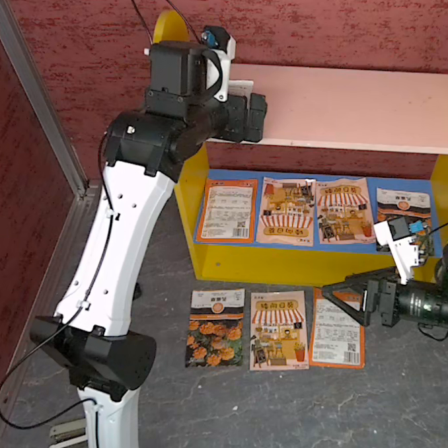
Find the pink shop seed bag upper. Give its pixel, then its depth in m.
(277, 318), 0.984 m
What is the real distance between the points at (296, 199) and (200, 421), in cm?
46.8
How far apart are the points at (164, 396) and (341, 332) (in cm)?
36.2
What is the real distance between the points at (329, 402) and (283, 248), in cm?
30.2
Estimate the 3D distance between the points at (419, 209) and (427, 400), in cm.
37.6
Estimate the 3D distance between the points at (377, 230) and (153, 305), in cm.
56.0
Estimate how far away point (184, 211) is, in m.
0.873
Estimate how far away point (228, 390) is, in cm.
89.4
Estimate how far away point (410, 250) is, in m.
0.657
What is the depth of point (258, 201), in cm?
99.8
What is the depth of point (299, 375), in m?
0.913
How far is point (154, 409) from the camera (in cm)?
87.3
